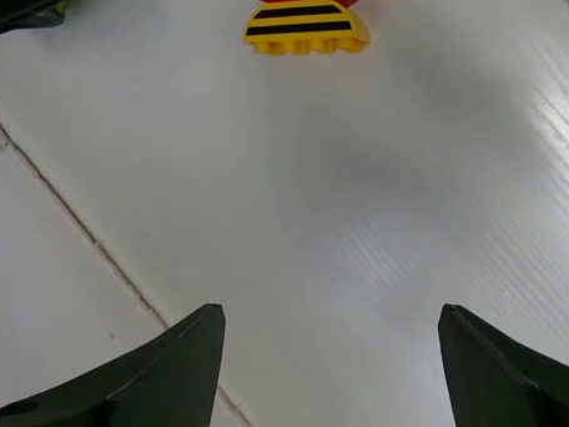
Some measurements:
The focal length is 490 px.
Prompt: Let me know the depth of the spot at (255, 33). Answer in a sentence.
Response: The range from the camera to the spot at (255, 33) is 270 mm.

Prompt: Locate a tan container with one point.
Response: I can't answer that: there isn't a tan container in the photo.

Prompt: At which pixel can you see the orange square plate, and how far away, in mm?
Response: The camera can't see the orange square plate from here.

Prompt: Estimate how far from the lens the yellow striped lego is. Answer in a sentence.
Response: The depth of the yellow striped lego is 257 mm.

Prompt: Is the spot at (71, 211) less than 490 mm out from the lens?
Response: Yes

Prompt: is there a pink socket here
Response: No

